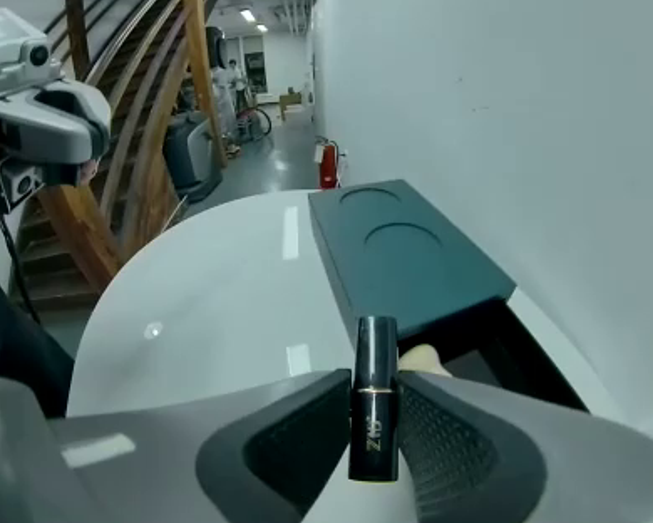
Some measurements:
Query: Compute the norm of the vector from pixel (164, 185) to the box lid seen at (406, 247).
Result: 85.6 inches
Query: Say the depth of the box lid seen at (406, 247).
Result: 9.7 inches
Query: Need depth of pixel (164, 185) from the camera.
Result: 72.4 inches
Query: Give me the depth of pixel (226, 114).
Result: 118.4 inches
